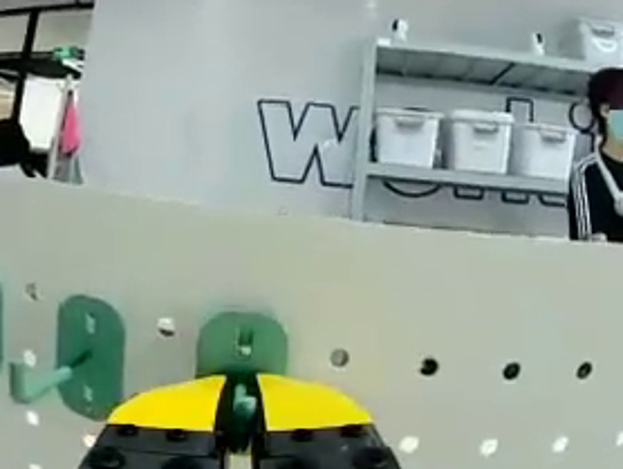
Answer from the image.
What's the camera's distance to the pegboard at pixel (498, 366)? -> 0.130 metres.
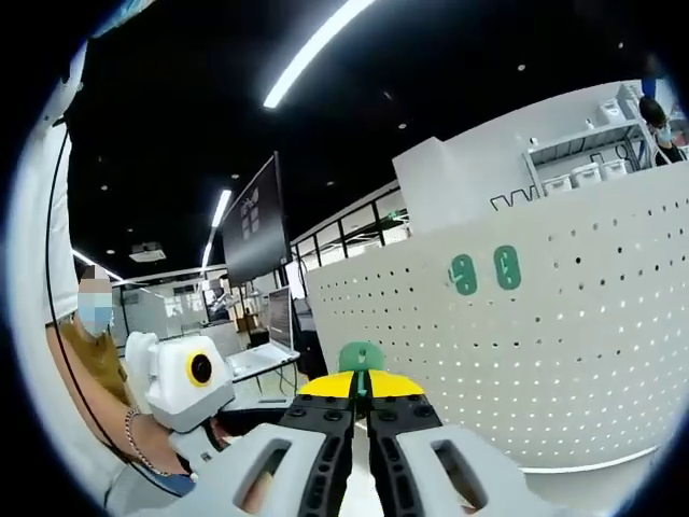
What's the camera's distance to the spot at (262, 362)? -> 0.720 metres.
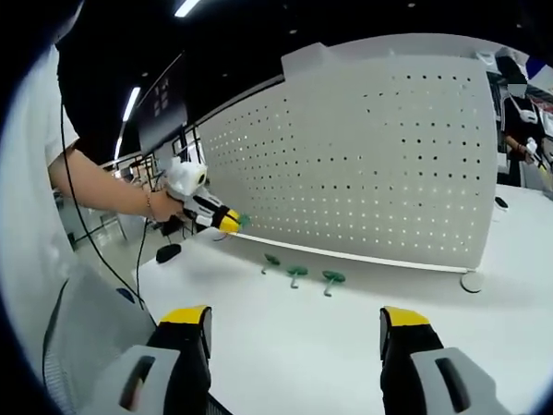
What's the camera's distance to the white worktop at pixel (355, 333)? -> 0.208 metres.
